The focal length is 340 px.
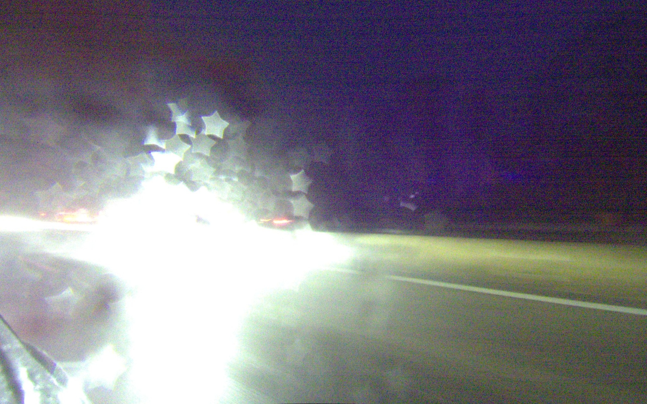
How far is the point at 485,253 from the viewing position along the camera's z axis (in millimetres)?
6584

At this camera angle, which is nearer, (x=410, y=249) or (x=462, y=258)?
(x=462, y=258)

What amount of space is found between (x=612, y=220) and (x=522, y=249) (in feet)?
106

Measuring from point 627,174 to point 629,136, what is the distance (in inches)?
173

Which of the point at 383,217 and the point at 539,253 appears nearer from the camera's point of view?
the point at 539,253

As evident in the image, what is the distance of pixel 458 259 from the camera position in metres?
6.82

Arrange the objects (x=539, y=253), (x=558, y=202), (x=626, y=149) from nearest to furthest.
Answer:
(x=539, y=253)
(x=558, y=202)
(x=626, y=149)

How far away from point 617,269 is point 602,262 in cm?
22

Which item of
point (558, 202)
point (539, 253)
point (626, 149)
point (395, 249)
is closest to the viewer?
point (539, 253)

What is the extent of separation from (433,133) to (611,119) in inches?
968

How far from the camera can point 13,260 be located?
38.3ft

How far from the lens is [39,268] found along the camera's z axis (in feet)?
30.9

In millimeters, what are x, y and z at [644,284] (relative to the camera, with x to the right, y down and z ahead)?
(4869, 1219, 5020)

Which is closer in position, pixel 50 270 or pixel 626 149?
pixel 50 270

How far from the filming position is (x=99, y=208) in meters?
10.8

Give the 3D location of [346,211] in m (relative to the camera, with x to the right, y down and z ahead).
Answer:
(5.64, 2.12, 66.74)

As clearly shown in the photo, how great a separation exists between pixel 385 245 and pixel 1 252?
17113mm

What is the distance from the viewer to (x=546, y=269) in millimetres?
5850

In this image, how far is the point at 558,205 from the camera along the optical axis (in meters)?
33.6

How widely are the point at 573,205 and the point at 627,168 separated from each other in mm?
16548

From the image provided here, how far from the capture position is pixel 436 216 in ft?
196

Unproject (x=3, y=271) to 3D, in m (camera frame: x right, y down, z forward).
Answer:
(-8.71, 1.90, 9.30)

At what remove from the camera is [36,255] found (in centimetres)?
1323
